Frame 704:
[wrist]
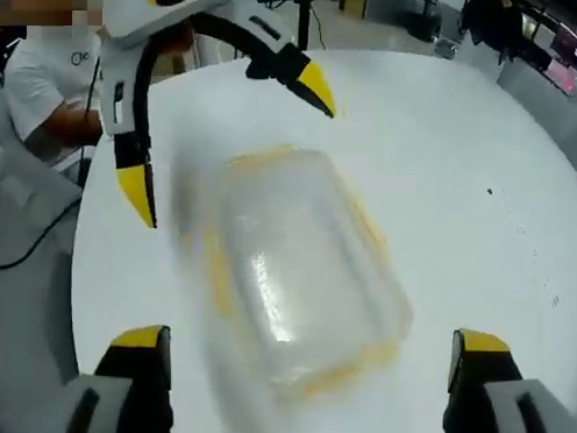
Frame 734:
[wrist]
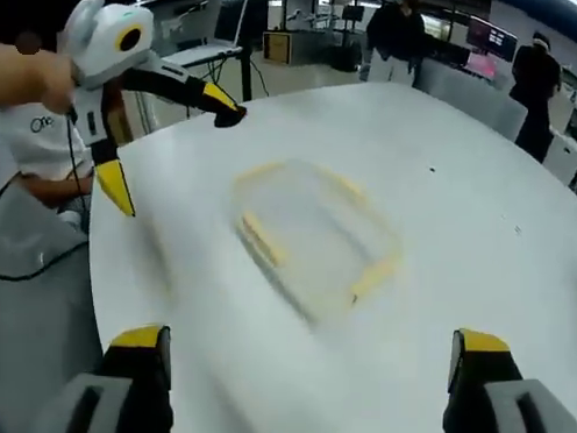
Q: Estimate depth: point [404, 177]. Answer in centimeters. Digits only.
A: 39.7
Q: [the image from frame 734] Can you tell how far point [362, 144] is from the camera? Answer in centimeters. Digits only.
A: 47.2
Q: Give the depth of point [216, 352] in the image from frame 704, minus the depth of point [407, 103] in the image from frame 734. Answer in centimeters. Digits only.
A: -52.2
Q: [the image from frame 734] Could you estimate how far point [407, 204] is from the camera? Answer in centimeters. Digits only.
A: 34.7
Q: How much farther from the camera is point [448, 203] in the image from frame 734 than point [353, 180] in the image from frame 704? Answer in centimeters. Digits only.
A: 6.7
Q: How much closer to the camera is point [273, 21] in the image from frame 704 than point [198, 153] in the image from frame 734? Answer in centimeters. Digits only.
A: 31.3
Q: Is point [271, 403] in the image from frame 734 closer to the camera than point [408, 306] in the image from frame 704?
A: yes
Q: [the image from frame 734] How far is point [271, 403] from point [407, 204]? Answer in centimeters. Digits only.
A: 32.4
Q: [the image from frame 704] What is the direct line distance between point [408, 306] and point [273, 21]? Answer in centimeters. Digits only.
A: 26.8
